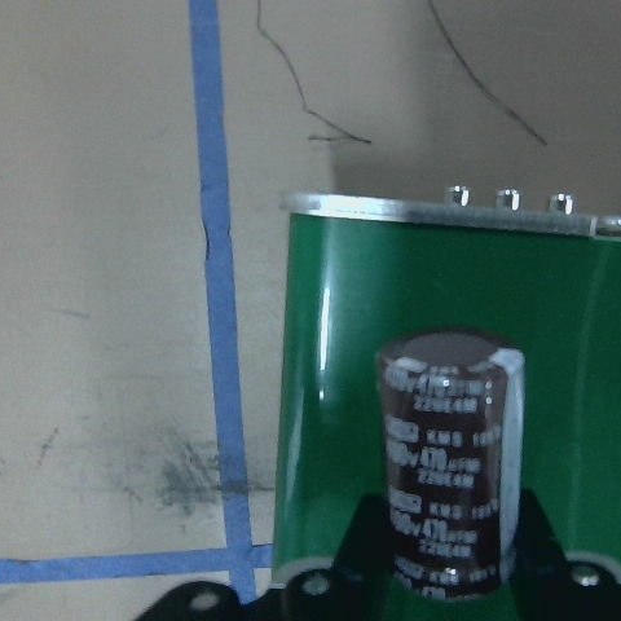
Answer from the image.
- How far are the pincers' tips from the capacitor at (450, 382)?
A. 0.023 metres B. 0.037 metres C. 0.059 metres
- C
